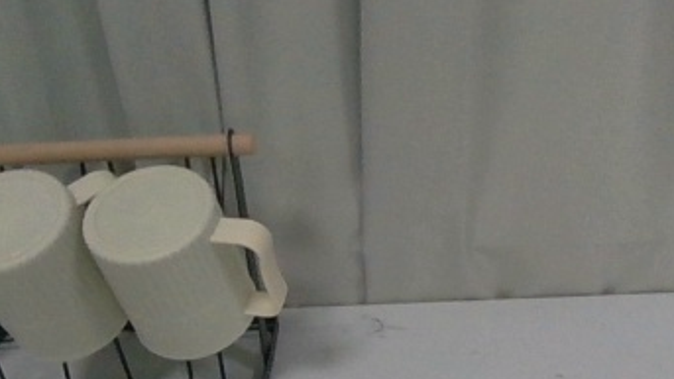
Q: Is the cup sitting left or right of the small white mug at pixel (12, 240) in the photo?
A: Right
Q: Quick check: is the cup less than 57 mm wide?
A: No
